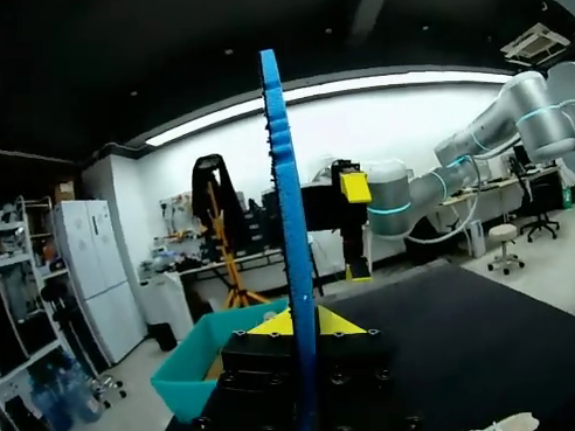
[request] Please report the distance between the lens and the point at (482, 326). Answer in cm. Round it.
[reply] About 42 cm.
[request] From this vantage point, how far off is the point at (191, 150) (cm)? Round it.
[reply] Estimated at 332 cm.
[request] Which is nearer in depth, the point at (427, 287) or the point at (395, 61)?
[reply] The point at (427, 287) is in front.
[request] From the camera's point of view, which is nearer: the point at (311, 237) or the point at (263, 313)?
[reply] Going with the point at (263, 313).
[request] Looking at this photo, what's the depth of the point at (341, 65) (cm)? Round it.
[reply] It's about 278 cm away.
